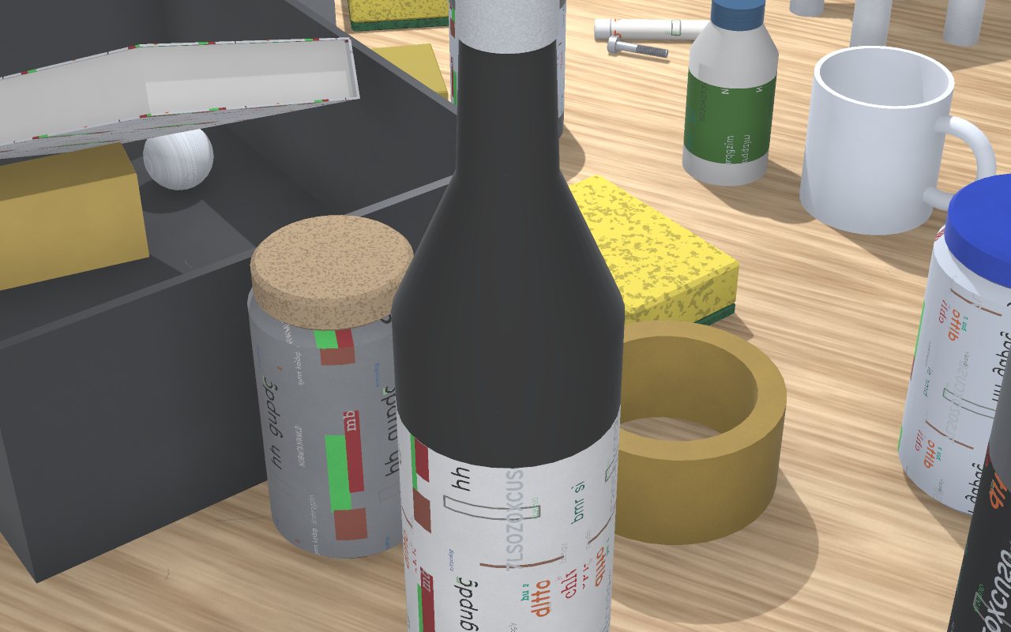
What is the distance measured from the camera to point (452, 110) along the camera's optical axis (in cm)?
77.8

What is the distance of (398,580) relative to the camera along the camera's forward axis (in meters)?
0.688

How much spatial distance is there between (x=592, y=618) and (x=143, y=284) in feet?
1.268

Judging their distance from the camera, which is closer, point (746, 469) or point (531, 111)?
point (531, 111)

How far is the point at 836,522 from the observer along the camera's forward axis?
71.7 centimetres

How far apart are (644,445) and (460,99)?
249mm

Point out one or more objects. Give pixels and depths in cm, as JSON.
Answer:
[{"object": "marker", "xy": [649, 28], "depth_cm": 110.5}]

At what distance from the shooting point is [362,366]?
635 millimetres

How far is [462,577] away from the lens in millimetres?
550

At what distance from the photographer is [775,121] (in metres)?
1.019

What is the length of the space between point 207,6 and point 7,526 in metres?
0.389

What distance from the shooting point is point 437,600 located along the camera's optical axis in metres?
0.565

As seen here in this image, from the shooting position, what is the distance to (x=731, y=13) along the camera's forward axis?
903 millimetres

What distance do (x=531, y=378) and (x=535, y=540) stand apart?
0.068 metres

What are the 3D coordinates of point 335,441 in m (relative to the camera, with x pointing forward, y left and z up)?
(0.654, 0.068, -0.050)

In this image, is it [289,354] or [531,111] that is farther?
[289,354]

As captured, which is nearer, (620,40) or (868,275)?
(868,275)

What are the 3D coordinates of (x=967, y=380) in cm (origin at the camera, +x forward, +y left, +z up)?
(67.9, -19.3, -2.7)
